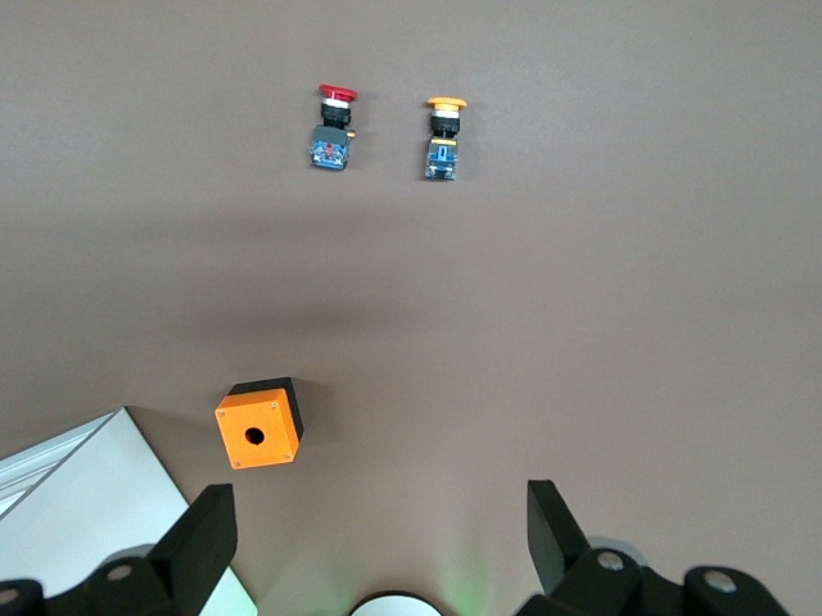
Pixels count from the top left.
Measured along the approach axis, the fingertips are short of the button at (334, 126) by 14 inches.
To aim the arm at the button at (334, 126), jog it 3 inches left and 8 inches up.
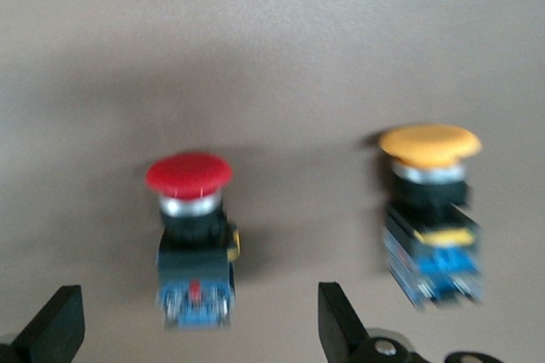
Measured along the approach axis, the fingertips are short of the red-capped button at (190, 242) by 1 inch.
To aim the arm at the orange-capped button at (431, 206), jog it 4 inches right and 1 inch up.
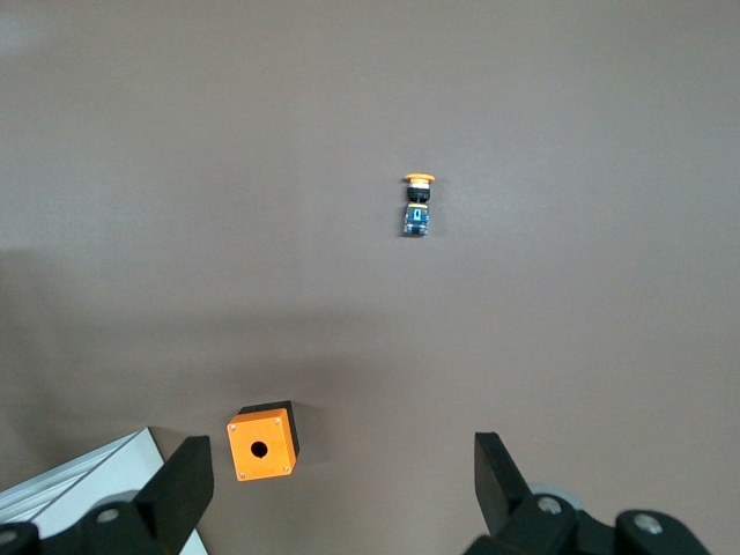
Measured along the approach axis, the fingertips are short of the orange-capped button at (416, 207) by 17 inches.
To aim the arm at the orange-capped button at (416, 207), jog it 3 inches right and 4 inches up.
